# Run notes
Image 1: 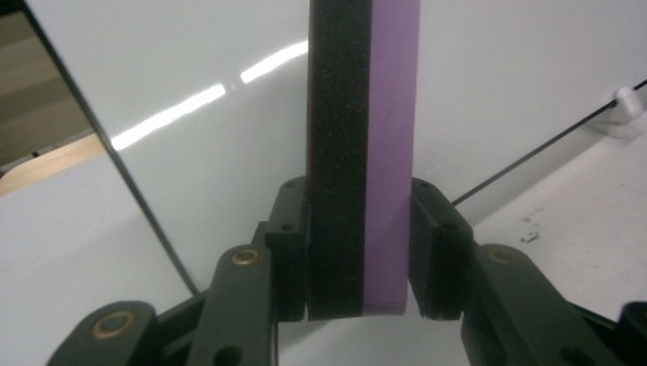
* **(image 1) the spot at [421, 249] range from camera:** 7.5 cm
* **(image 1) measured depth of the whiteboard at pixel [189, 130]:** 15.2 cm
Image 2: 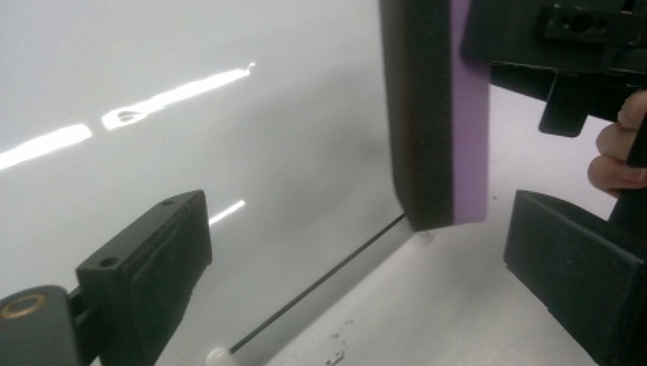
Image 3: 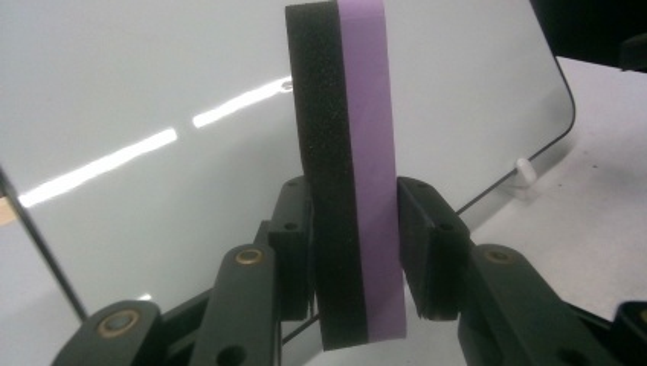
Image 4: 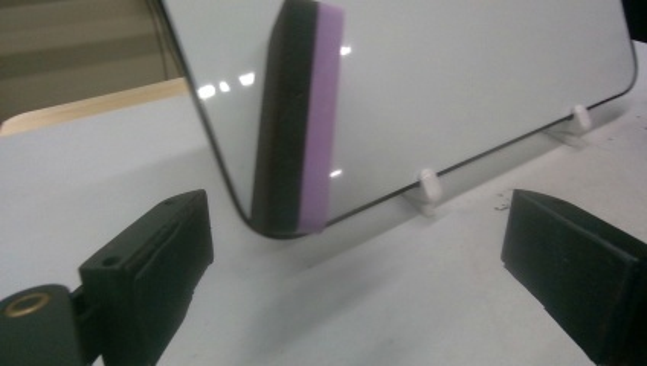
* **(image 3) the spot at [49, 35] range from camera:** 15.2 cm
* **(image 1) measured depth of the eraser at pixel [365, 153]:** 7.7 cm
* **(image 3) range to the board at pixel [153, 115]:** 16.4 cm
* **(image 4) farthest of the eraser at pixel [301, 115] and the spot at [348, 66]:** The spot at [348, 66]
